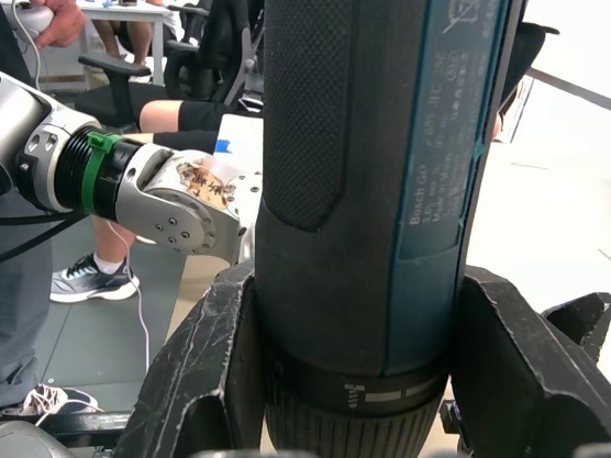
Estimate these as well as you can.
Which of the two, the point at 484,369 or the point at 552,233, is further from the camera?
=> The point at 552,233 is farther.
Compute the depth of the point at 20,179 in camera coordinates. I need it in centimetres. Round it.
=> Somewhere near 27 cm.
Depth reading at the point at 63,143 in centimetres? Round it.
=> Depth: 26 cm.
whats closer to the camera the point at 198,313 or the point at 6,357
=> The point at 198,313 is closer.
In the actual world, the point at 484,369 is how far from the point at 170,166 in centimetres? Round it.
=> My estimate is 24 cm.
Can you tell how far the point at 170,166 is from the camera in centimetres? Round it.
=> It's roughly 27 cm from the lens.
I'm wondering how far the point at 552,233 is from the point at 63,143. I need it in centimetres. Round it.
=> I'd say 46 cm.
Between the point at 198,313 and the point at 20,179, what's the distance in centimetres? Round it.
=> They're about 25 cm apart.
